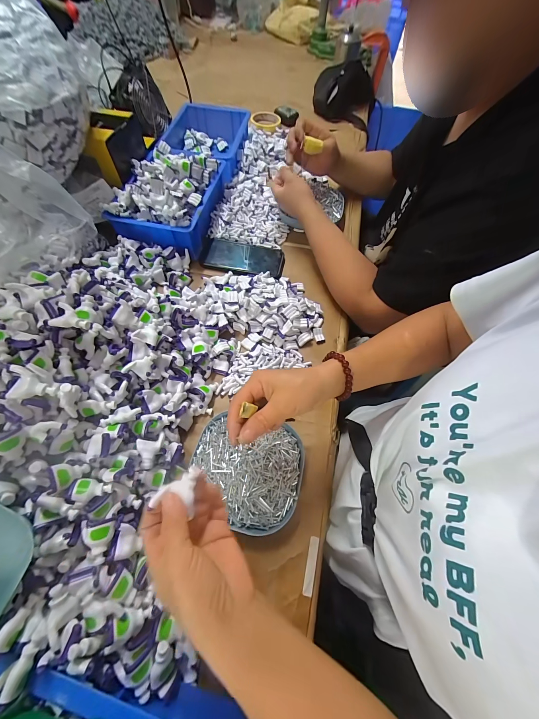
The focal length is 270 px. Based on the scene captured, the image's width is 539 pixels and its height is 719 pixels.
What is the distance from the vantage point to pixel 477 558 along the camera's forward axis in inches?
6.06

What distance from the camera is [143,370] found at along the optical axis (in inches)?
14.31

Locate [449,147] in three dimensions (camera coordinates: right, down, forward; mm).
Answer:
(286, -336, 429)

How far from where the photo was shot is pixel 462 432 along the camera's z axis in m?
0.187

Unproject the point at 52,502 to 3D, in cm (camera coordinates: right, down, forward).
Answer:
(-21.3, 14.1, 26.6)

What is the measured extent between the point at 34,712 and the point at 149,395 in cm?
28.3

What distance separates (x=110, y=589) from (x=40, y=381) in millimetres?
217

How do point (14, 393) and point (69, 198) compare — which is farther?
point (69, 198)

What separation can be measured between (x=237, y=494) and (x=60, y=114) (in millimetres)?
638

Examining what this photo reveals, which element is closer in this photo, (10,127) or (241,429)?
(241,429)

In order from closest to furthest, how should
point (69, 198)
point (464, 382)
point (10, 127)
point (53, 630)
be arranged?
1. point (464, 382)
2. point (53, 630)
3. point (69, 198)
4. point (10, 127)

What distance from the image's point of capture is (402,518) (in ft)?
0.724

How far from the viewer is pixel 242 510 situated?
12.90 inches

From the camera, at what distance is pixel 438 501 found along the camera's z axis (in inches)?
7.31

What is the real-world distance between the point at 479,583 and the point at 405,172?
0.698m

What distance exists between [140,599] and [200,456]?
0.480ft

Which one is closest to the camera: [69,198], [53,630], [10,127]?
[53,630]

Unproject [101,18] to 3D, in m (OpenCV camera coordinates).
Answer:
(-0.841, -1.706, 1.352)

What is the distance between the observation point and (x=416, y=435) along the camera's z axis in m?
0.217

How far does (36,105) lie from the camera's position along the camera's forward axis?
0.396m

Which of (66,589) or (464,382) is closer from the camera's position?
(464,382)

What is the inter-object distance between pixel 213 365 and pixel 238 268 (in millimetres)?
222

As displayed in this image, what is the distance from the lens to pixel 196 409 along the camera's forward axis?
0.402m
